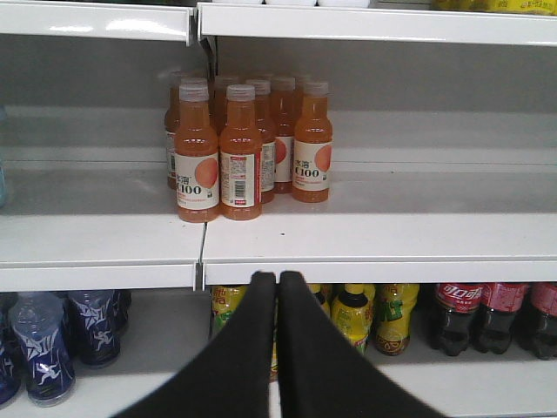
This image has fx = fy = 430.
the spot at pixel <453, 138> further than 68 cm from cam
yes
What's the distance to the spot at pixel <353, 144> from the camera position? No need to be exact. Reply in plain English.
Maybe 86 cm.
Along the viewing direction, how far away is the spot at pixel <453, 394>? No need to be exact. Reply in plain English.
Around 73 cm.
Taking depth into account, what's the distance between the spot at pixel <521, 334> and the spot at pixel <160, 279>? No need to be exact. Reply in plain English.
approx 70 cm
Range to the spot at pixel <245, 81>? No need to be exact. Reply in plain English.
66 cm from the camera.
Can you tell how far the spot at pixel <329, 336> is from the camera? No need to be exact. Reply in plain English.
Close to 8 cm.
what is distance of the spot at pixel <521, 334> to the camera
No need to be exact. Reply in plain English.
83 cm.
